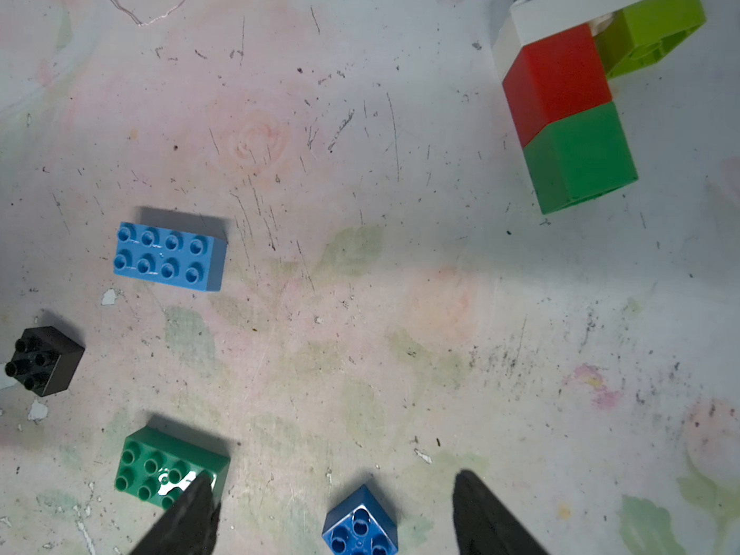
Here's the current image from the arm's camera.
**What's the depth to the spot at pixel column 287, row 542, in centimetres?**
approx. 22.0 centimetres

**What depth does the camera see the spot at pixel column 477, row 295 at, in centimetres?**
approx. 22.3 centimetres

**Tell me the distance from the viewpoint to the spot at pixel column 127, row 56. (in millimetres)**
approx. 236 millimetres

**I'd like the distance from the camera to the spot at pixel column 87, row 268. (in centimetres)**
approx. 23.1 centimetres

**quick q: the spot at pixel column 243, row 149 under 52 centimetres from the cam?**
yes

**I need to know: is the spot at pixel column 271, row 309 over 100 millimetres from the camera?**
yes

